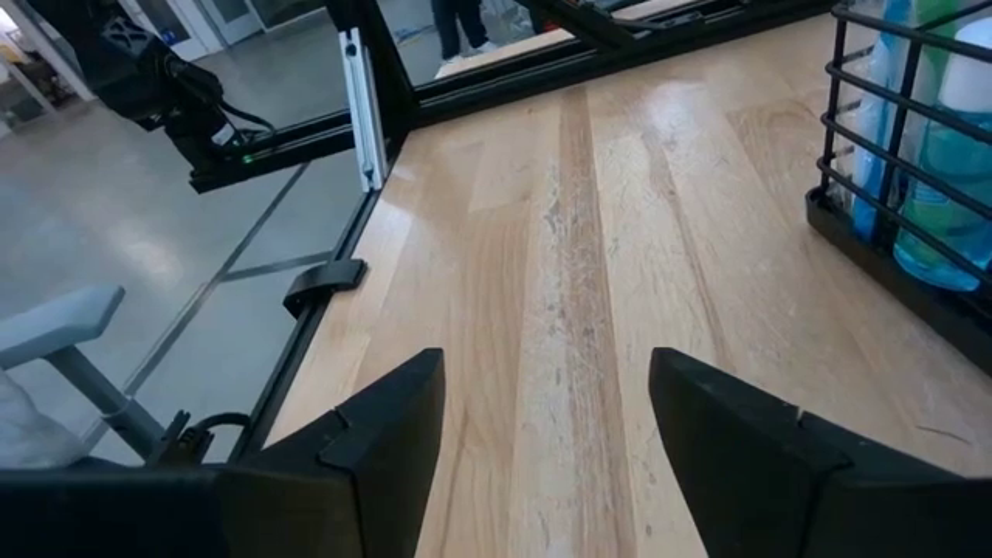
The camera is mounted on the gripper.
I need to line up with the white cap. How far sideways? Give it in cm.
Answer: right: 13.3
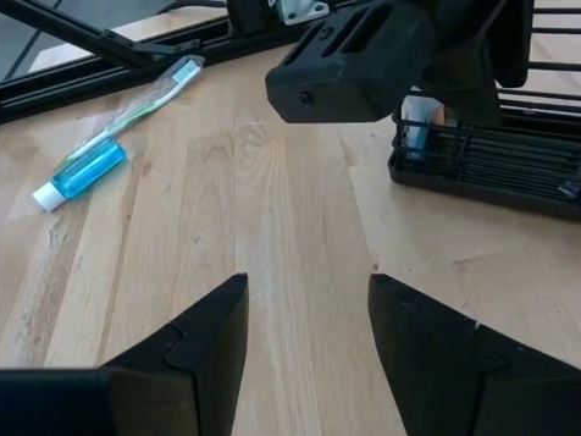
I need to line up with the white cap. How far sideways? Give it in cm.
Answer: left: 21.7
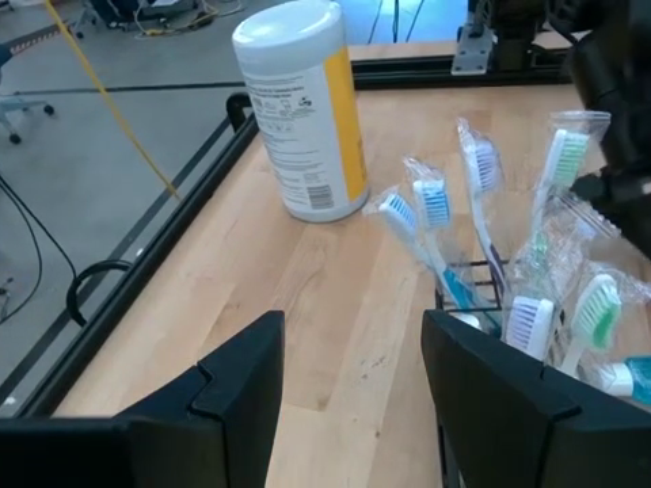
I need to line up with the white cap at (615,373). How far sideways? Give it in cm.
Answer: right: 20.4
